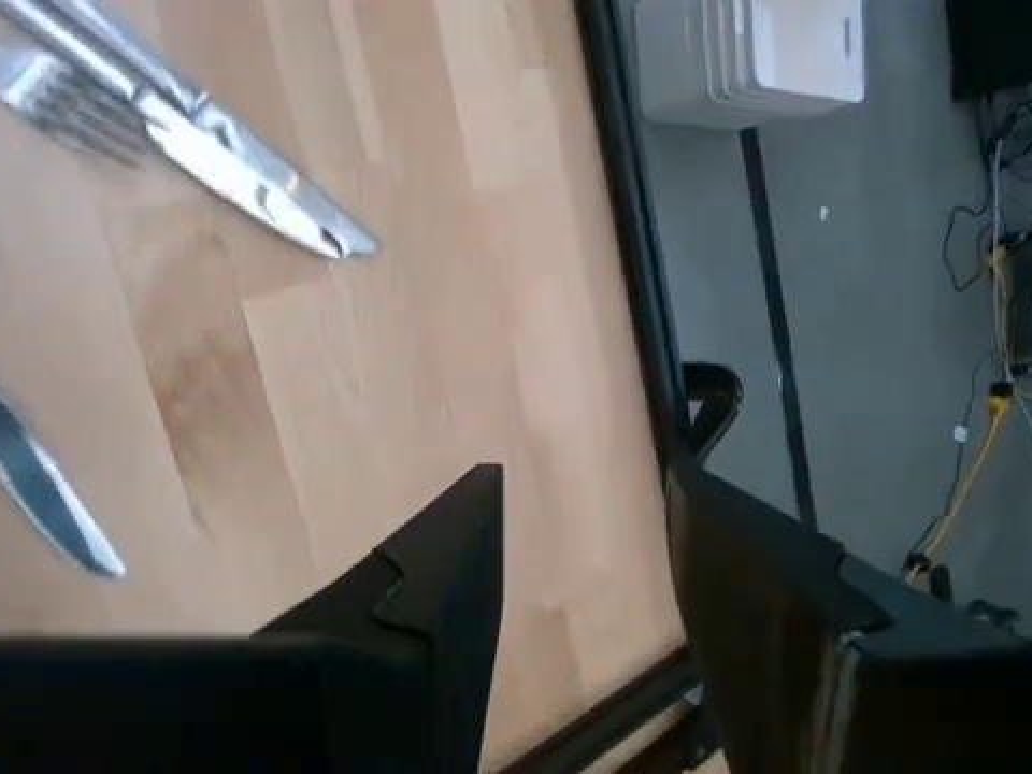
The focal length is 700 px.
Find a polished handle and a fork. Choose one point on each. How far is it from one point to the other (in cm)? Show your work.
Polished handle: pixel (121, 87), depth: about 29.7 cm
Fork: pixel (87, 119), depth: about 29.2 cm
Difference in the image plane: about 2.0 cm
Depth difference = 29.7 - 29.2 = 0.5 cm
Total distance = sqrt(difference in the image plane^2 + depth difference^2) = sqrt(2.0^2 + 0.5^2) = 2.1 cm
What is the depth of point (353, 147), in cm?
35.8
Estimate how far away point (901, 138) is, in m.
2.144
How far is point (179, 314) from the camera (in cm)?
31.6
